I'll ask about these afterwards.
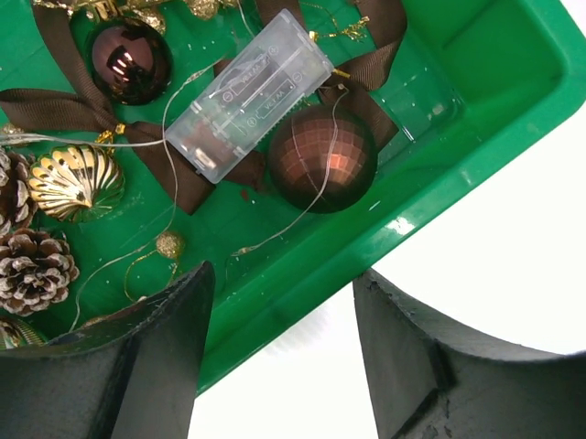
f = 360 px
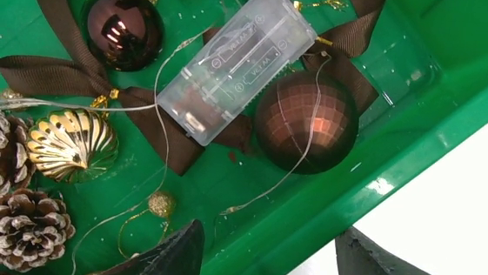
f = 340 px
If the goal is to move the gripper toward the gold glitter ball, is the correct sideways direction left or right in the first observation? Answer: left
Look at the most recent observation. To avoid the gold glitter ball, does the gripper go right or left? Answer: right
